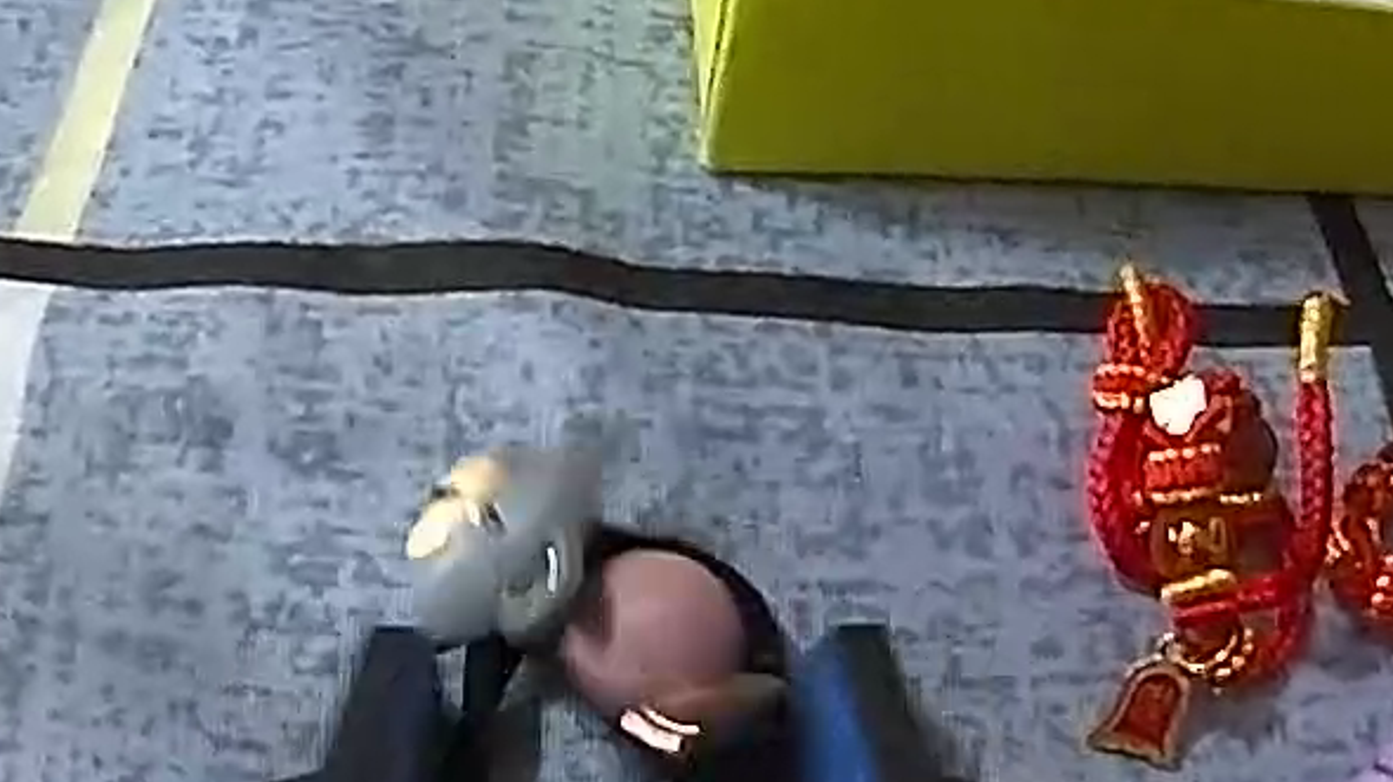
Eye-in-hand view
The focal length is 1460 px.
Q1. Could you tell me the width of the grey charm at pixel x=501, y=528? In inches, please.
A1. 0.6 in.

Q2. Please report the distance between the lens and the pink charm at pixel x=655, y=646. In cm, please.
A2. 11.7 cm.

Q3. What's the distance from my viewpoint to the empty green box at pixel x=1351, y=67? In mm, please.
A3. 148 mm.

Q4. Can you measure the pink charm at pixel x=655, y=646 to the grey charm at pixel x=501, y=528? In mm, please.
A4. 16 mm.

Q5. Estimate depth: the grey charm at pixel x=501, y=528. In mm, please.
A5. 121 mm.

